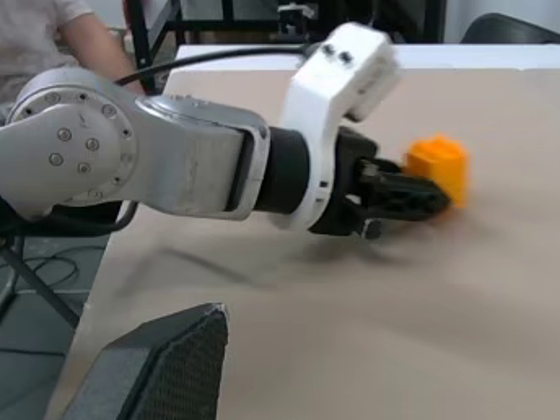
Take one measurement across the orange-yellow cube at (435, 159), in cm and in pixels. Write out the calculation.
Physical size ≈ 4.4 cm
Opposite edges: (412, 143), (467, 181)
Size in pixels = √((467 − 412)² + (181 − 143)²) = 67 px
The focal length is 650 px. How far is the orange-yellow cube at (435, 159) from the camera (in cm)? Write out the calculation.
Distance = focal length × physical size ÷ size in pixels = 650 × 4.4 ÷ 67 = 42.7 cm
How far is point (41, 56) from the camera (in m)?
1.116
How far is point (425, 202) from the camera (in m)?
0.398
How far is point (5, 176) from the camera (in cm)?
27.4
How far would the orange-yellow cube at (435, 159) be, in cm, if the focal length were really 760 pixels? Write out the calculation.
Distance = focal length × physical size ÷ size in pixels = 760 × 4.4 ÷ 67 = 49.9 cm
